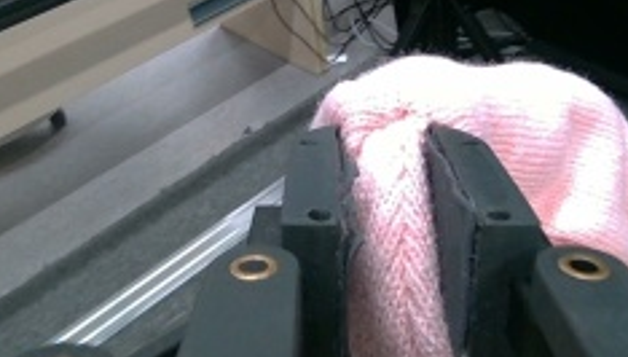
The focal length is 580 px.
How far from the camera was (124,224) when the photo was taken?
1.474 meters

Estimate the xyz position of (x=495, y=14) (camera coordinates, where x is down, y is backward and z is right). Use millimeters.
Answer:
(-498, -1729, 550)

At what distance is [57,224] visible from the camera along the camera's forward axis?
1.508m

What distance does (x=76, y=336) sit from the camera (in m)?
1.259

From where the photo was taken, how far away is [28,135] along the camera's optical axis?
180.7 cm

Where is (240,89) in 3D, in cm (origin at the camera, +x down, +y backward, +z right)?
(-28.1, -183.3, -23.3)

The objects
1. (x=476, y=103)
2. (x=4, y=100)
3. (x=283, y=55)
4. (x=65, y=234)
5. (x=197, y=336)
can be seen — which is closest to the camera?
(x=197, y=336)

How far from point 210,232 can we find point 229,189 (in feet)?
0.475

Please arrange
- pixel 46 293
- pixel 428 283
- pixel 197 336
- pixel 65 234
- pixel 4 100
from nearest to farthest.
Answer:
pixel 197 336 → pixel 428 283 → pixel 4 100 → pixel 46 293 → pixel 65 234

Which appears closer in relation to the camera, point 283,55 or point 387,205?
point 387,205

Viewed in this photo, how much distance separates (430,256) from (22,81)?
135.8cm

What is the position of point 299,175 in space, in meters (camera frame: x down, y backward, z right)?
(-0.001, -0.092, -0.002)

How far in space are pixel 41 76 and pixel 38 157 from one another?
506 millimetres

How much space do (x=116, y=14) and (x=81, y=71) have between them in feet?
0.503

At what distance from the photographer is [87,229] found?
1483mm

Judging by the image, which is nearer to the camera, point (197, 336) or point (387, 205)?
point (197, 336)

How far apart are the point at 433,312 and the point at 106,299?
52.81 inches

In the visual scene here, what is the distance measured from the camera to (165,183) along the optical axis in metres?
1.561

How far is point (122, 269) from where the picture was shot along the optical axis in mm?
1373

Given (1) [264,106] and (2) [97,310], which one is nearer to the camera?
(2) [97,310]

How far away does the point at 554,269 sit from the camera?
0.071 meters

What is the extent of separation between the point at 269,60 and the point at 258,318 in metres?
1.927

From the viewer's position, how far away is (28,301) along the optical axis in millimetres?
1346
